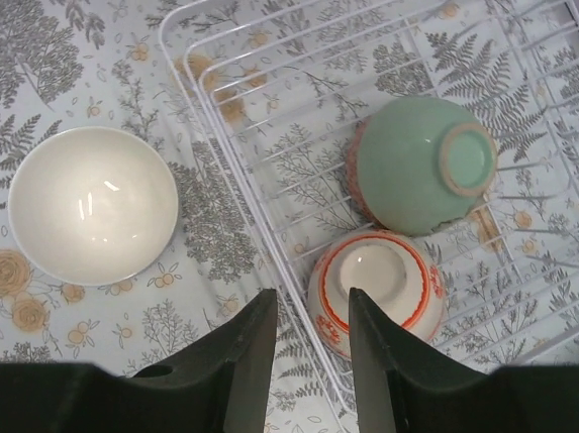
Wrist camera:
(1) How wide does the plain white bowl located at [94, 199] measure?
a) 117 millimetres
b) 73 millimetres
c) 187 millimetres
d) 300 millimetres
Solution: a
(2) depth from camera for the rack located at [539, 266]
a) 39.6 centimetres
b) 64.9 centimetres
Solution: a
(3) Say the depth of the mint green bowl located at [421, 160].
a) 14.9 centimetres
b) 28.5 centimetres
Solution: b
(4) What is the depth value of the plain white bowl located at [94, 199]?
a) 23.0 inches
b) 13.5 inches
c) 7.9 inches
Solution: b
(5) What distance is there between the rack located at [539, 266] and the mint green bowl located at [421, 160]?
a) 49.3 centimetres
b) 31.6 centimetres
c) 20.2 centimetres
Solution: c
